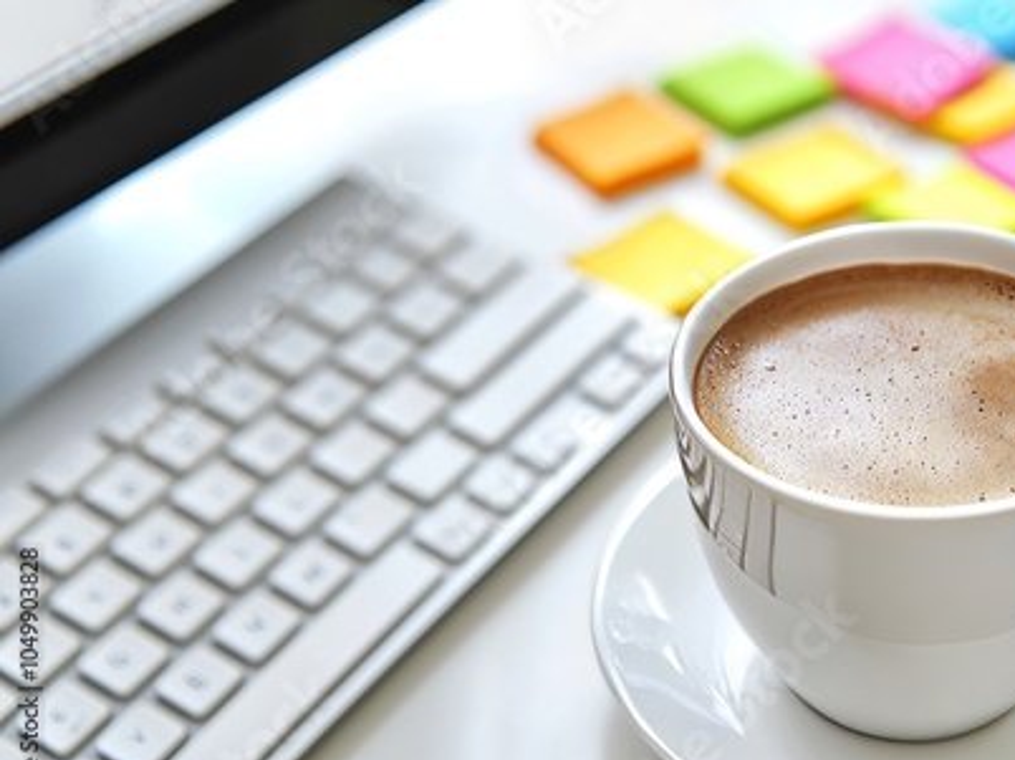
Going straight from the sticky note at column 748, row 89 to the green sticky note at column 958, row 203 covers 7.9 cm.
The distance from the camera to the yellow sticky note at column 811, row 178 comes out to 68.1 cm.
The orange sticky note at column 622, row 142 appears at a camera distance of 69.8 cm.
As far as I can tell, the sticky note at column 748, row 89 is 71.2 cm from the camera.
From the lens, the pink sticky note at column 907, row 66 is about 71.3 cm away.
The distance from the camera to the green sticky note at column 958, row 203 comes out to 66.6 cm.
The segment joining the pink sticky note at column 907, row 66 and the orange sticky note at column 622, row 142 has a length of 8.6 cm.
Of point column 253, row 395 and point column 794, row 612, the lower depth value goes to point column 794, row 612.
